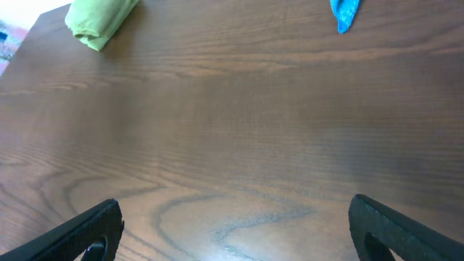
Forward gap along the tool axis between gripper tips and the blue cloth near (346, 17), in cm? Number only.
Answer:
25.6
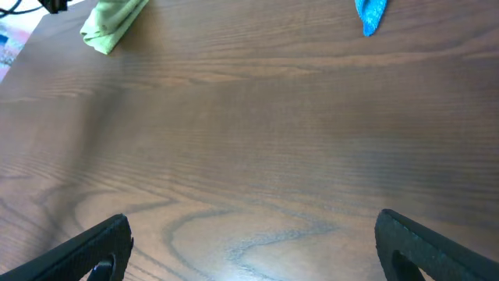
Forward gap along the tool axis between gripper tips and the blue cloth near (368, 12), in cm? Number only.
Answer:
26.2
